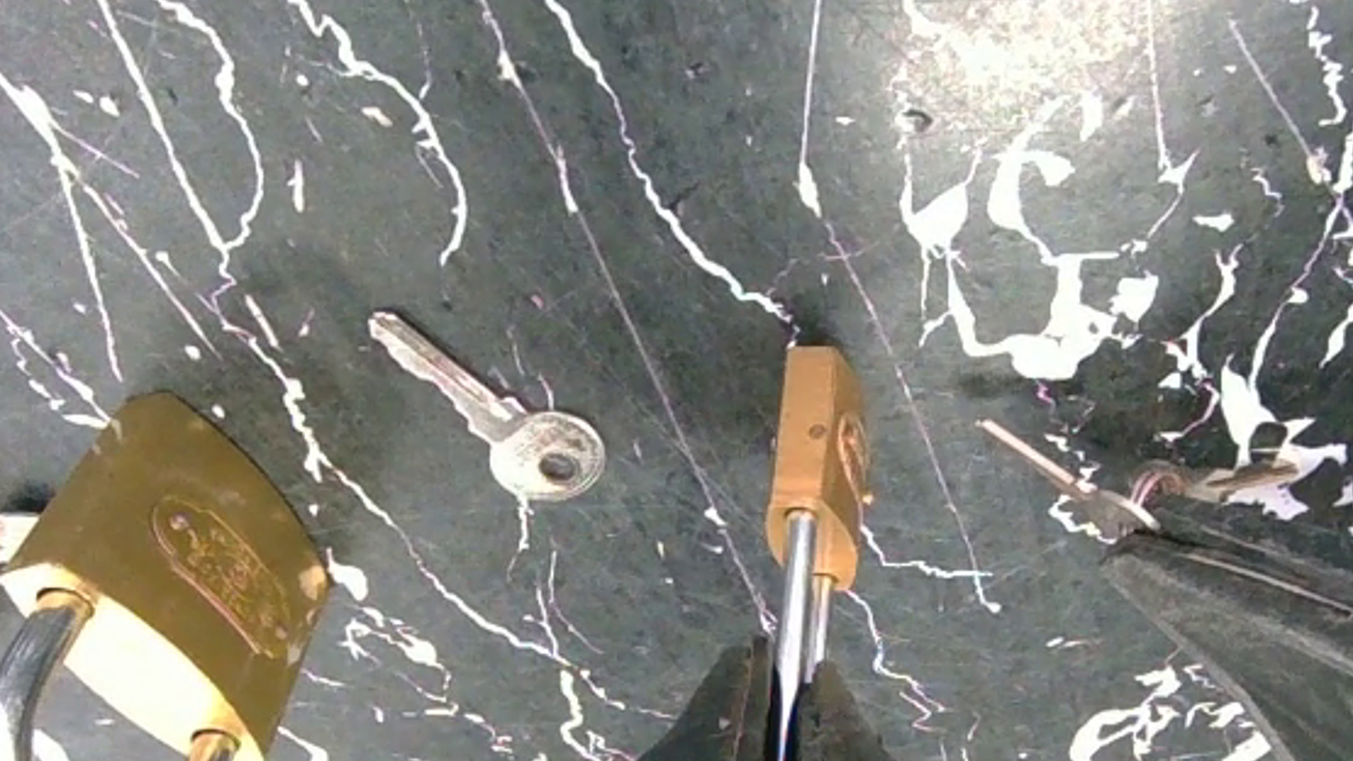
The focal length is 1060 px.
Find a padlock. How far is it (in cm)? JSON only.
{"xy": [166, 574], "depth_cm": 15.2}
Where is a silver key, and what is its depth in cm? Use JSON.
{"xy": [547, 457], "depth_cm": 17.7}
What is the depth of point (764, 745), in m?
0.10
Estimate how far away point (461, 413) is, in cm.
17.1
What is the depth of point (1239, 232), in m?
0.15
